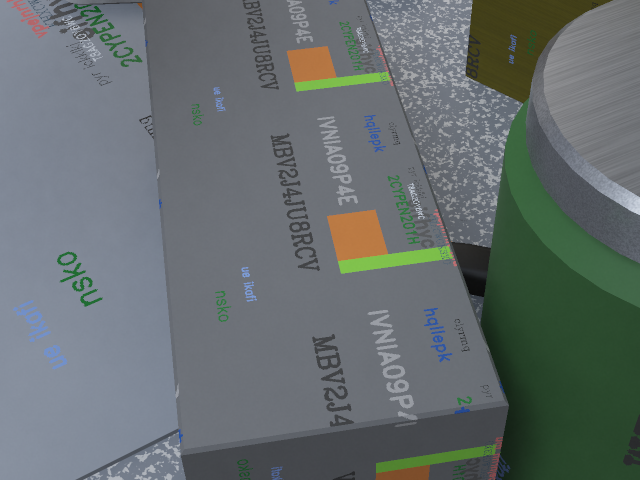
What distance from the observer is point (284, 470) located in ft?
0.71

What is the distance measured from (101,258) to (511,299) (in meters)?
0.16

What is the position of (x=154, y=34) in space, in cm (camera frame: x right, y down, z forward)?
(-4.8, -5.9, 30.3)

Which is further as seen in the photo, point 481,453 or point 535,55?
point 535,55

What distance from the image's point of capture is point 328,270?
237mm

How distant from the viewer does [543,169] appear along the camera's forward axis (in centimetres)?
20.4

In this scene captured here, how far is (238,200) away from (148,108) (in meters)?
0.15

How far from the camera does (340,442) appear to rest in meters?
0.21

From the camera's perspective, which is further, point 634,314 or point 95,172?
point 95,172

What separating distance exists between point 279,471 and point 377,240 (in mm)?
59

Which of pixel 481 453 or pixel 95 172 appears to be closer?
pixel 481 453

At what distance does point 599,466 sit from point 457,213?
13.5cm

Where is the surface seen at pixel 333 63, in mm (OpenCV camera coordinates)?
(4, -49, 292)

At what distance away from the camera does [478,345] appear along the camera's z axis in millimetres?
222

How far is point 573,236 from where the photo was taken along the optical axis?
0.660 ft

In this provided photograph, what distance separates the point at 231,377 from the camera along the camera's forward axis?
8.55 inches

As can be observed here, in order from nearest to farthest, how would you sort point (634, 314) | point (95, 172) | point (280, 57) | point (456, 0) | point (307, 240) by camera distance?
point (634, 314)
point (307, 240)
point (280, 57)
point (95, 172)
point (456, 0)

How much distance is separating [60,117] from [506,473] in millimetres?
217

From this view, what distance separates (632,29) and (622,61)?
12 millimetres

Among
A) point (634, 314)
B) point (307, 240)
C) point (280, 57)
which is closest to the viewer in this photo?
point (634, 314)

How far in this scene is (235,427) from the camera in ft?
0.68

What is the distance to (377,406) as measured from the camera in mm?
211

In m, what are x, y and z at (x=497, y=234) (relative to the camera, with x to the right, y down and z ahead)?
(0.039, -0.001, 0.232)
